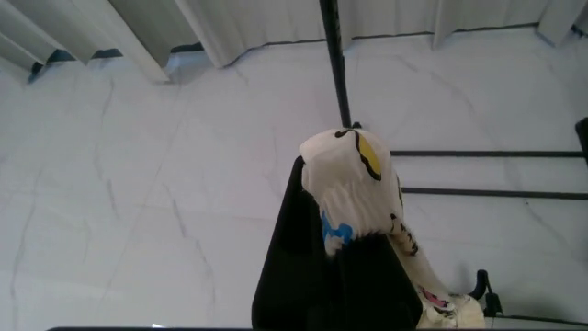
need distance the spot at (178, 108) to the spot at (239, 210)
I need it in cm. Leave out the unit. 64.9
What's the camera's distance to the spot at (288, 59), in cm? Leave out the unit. 142.9
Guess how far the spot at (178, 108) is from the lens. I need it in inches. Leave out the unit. 56.5
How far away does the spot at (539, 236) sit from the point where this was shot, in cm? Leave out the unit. 85.0
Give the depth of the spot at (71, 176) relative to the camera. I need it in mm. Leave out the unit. 1381
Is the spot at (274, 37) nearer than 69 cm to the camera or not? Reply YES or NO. NO
